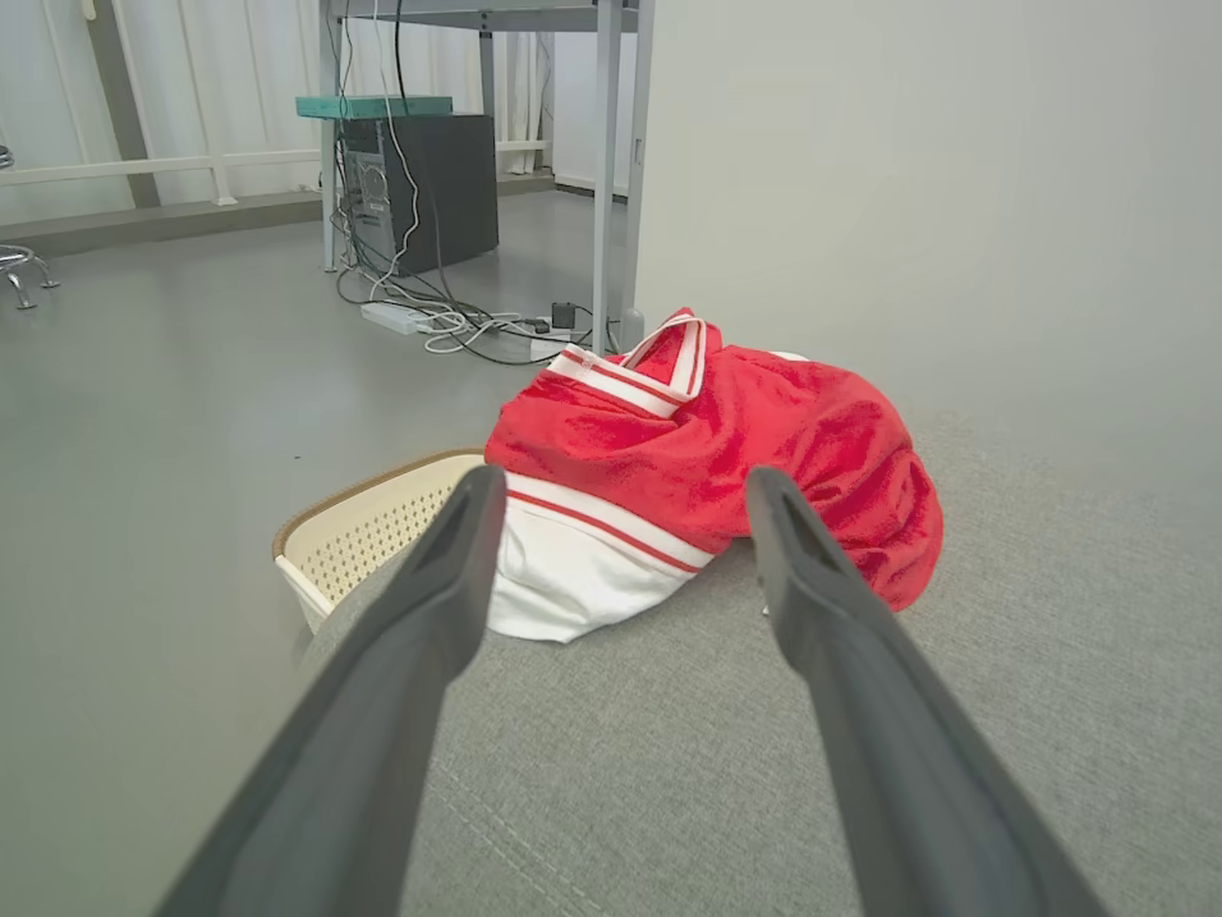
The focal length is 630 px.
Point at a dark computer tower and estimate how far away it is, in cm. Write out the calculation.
Position in the image: (445, 142)
Endpoints: (415, 115), (424, 270)
Size in pixels = √((424 − 415)² + (270 − 115)²) = 155 px
True size ≈ 38.9 cm
Distance = focal length × true size / size in pixels = 630 × 38.9 / 155 = 158.1 cm
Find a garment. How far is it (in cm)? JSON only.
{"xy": [632, 439], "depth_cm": 31.4}
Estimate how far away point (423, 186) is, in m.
1.63
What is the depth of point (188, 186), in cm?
192.5
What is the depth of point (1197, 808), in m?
0.22
